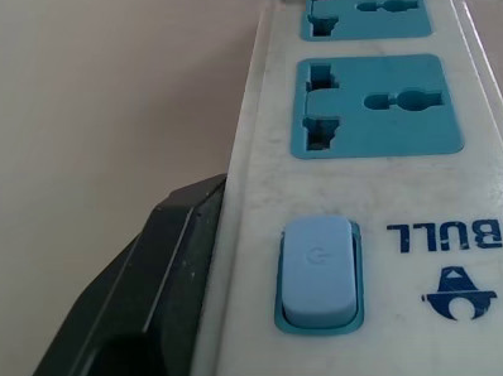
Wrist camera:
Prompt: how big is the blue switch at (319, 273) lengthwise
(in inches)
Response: about 0.7 in

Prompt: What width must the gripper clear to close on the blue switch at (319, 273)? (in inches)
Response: about 0.4 in

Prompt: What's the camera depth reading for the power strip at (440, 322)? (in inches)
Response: about 2.7 in

